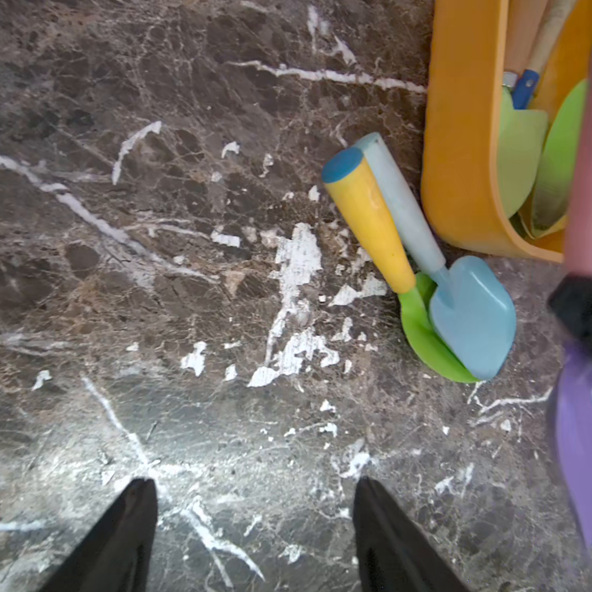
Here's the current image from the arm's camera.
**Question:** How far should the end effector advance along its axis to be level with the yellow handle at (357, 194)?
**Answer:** Approximately 13.6 cm

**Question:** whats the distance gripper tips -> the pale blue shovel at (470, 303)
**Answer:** Approximately 25.0 cm

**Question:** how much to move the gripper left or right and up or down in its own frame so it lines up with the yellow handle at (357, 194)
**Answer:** 5.6 cm to the right and 4.5 cm up

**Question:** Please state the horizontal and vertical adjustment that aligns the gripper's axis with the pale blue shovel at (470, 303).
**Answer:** 16.7 cm to the right and 4.3 cm down

